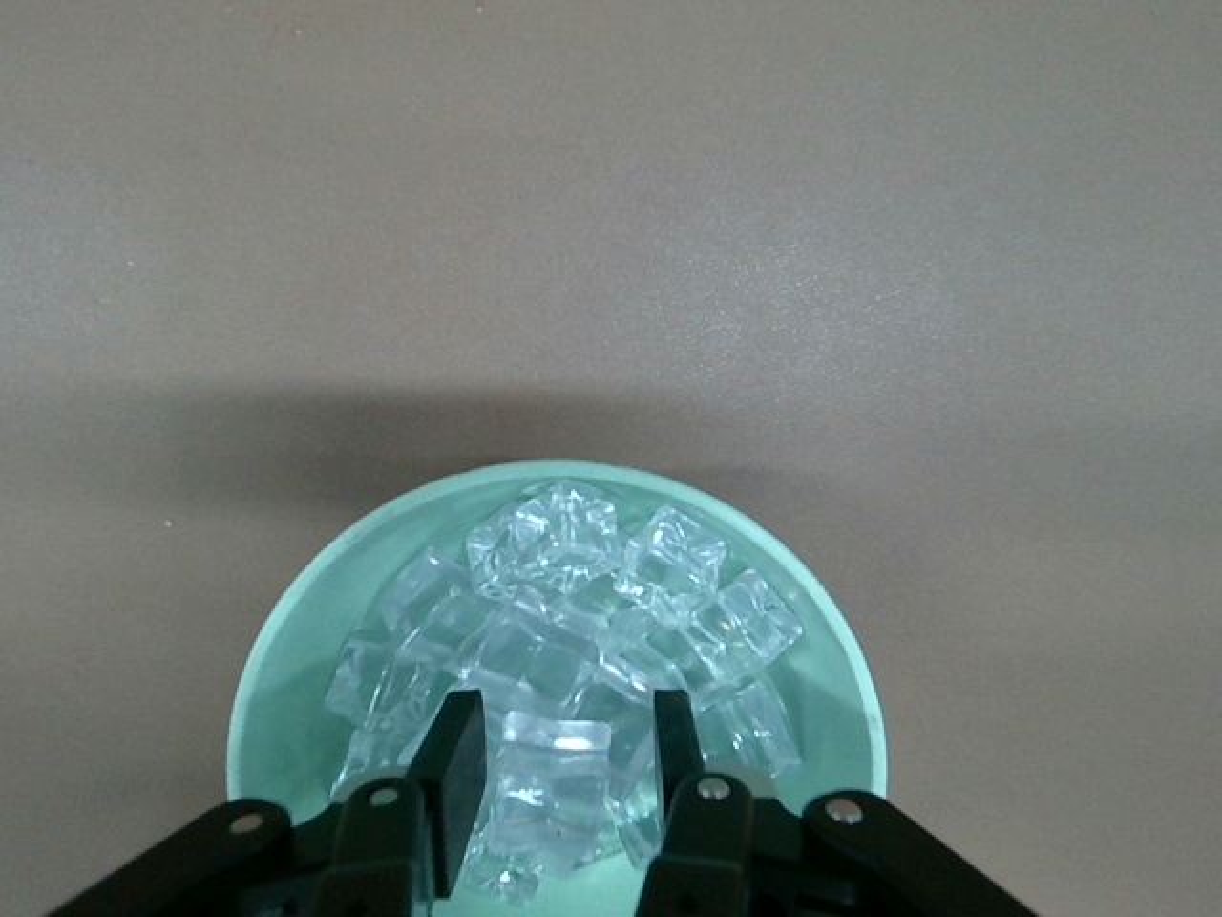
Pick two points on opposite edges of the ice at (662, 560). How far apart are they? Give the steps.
Physical span: about 2.2 cm
Opposite edges: (634, 538), (711, 597)
Apparent span = sqrt((711 - 634)^2 + (597 - 538)^2) = 97 px
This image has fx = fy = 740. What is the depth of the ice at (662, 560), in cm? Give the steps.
Depth = focal length * physical span / apparent span = 740 * 2.2 / 97 = 16.8 cm
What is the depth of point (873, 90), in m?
0.18
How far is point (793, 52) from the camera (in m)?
0.18
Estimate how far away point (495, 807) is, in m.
0.17
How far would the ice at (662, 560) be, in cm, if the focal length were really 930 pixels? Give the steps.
Depth = focal length * physical span / apparent span = 930 * 2.2 / 97 = 21.1 cm
